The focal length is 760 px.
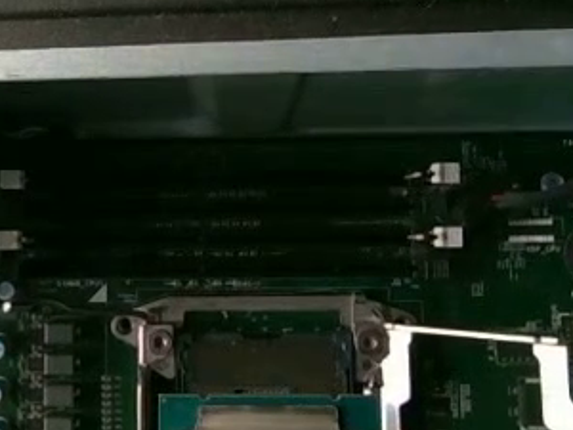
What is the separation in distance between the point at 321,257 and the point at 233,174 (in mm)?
41

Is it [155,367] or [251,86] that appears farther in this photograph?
[155,367]

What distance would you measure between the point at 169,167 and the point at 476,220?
10.7cm

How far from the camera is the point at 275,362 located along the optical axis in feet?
0.857

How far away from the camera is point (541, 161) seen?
0.894 feet

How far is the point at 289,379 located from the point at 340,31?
0.545 ft

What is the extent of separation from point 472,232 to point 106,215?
0.413ft

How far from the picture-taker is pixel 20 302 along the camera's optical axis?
25.8 cm

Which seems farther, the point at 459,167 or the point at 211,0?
the point at 459,167

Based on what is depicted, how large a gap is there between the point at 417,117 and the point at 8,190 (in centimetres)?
14.0

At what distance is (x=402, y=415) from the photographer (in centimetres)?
25.8

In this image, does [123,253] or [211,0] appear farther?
[123,253]

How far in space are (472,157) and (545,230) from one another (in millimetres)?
34

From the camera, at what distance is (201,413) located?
14.9 cm

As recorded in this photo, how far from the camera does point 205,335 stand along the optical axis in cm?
26.1

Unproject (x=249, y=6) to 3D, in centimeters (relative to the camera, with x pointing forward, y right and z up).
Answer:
(11.6, -0.6, 3.3)

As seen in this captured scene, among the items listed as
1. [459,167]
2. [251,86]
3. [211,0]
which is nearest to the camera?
[211,0]

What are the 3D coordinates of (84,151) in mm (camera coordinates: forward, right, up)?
(262, -72, 22)

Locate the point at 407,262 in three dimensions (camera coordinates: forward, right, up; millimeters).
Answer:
(265, 40, -16)

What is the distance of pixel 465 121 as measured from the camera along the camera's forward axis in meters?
0.254

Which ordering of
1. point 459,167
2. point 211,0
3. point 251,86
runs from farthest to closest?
1. point 459,167
2. point 251,86
3. point 211,0

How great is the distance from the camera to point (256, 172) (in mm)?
264

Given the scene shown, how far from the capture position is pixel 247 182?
263mm
